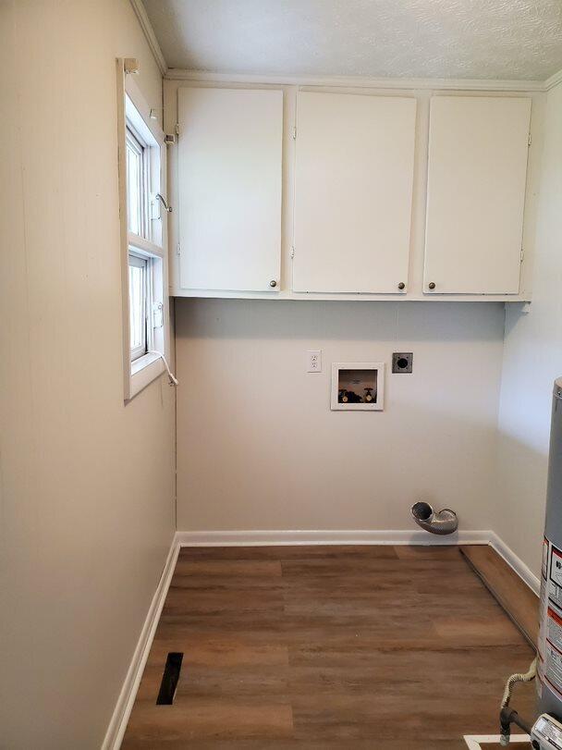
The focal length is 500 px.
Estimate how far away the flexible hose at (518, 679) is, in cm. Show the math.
Opposite edges: (536, 657), (501, 709)
Physical size: about 16.9 cm
Size in pixels = sqrt((536 - 501)^2 + (709 - 657)^2) = 63 px
Depth = focal length * physical size / size in pixels = 500 * 16.9 / 63 = 134.1 cm
